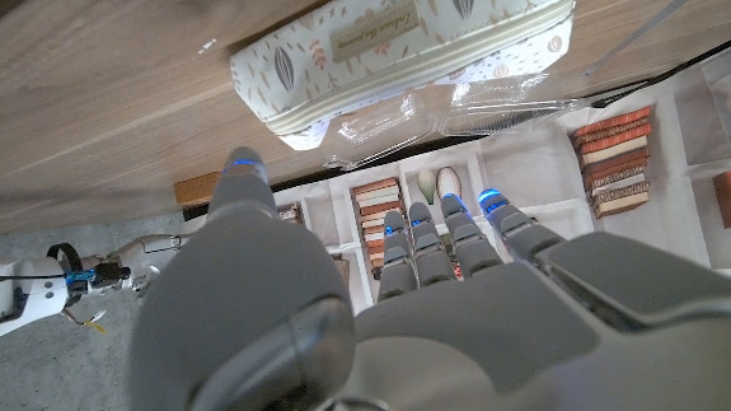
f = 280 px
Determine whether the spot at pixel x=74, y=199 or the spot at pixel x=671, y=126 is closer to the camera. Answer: Of the spot at pixel x=74, y=199 and the spot at pixel x=671, y=126, the camera is closer to the spot at pixel x=74, y=199.
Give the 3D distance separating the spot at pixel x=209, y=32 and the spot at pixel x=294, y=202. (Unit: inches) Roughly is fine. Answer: Measured in 3D, the distance from the spot at pixel x=209, y=32 to the spot at pixel x=294, y=202 is 28 inches.
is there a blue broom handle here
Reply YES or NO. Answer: NO
